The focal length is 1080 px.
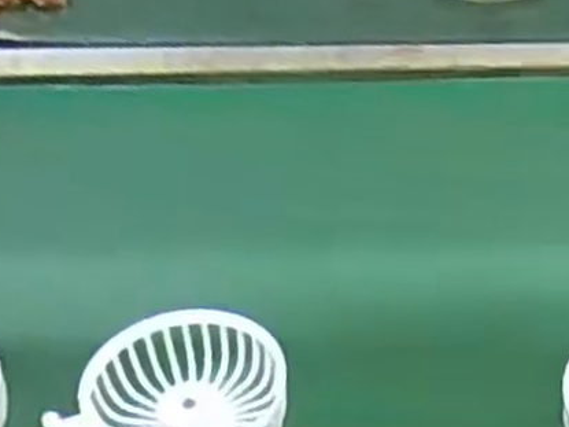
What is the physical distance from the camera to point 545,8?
2.459ft

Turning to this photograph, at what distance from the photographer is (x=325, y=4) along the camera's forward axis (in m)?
0.802

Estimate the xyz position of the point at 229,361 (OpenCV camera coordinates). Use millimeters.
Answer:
(-25, 69, 505)

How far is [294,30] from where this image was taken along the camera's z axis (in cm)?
78.4

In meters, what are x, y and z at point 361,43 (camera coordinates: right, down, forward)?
(0.054, -0.117, 0.749)

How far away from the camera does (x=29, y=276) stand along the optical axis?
2.300 feet

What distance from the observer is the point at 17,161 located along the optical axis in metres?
0.702

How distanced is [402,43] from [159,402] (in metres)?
0.345

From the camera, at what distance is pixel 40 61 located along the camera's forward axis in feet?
2.519

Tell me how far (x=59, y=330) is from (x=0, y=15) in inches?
9.99

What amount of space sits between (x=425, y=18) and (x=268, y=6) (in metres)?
0.124

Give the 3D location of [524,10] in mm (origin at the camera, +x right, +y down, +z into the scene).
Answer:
(168, -143, 750)

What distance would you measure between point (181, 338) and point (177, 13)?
1.197 ft

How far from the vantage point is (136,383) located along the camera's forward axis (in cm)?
49.9

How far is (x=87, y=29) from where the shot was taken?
803 mm

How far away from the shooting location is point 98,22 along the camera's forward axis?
0.808 m
